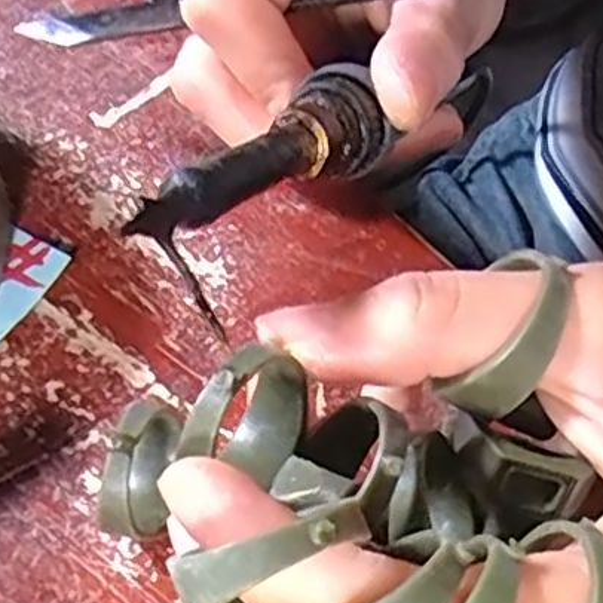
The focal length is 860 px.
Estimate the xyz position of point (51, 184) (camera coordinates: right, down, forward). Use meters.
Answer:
(-0.064, -0.029, 0.223)

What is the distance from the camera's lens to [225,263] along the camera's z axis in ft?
0.69

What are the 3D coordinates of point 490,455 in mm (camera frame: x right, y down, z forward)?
(31, 25, 136)

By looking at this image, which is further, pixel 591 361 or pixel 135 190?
pixel 135 190

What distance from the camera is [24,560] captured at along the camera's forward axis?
17.1cm

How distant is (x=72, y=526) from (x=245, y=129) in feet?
0.32

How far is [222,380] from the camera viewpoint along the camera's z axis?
12.0 cm

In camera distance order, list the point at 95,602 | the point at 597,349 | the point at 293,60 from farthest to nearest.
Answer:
the point at 293,60 > the point at 95,602 > the point at 597,349

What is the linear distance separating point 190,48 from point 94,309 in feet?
0.21

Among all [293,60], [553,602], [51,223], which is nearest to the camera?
[553,602]

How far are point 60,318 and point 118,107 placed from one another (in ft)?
0.22

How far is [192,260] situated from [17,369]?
48 mm

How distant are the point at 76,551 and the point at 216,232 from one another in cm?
8.4

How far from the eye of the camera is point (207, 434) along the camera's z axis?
0.392ft

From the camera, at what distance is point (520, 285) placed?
0.436 feet

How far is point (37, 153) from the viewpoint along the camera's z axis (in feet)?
0.75

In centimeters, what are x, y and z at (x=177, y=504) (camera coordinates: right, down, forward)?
(-1.6, 2.7, 11.3)

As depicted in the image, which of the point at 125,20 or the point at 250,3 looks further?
the point at 125,20

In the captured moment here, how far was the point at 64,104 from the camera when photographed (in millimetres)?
238

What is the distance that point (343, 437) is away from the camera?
14.4cm

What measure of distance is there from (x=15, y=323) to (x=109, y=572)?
0.209 ft

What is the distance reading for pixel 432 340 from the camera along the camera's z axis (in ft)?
0.42
